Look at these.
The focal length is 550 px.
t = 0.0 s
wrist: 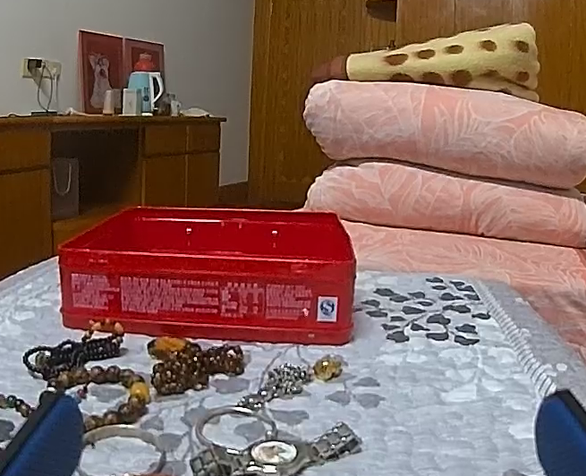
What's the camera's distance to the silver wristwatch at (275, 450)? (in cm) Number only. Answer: 27.4
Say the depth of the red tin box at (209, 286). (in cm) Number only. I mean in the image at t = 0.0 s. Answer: 42.2
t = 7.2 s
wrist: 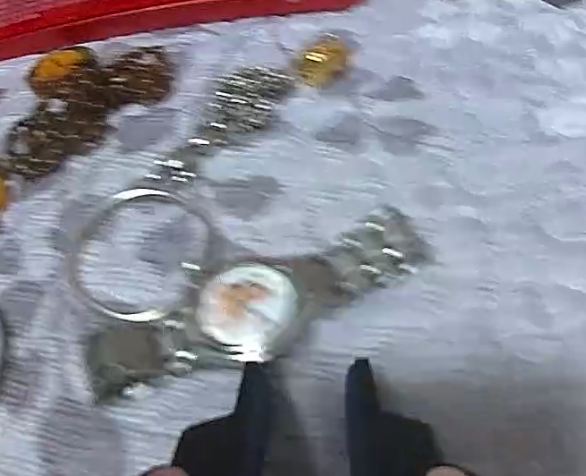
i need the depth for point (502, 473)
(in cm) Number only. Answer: 10.7
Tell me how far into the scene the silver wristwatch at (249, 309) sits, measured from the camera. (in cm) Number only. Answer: 13.5
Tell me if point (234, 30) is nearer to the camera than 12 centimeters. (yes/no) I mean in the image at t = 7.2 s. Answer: No
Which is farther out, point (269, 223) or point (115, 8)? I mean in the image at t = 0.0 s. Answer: point (115, 8)
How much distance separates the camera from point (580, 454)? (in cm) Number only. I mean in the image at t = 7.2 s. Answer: 10.6
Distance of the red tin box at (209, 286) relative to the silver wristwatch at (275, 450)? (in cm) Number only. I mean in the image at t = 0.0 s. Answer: 17.4
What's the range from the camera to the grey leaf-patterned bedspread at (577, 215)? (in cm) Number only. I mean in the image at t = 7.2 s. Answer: 14.9
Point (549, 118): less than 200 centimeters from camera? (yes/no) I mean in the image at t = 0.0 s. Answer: Yes
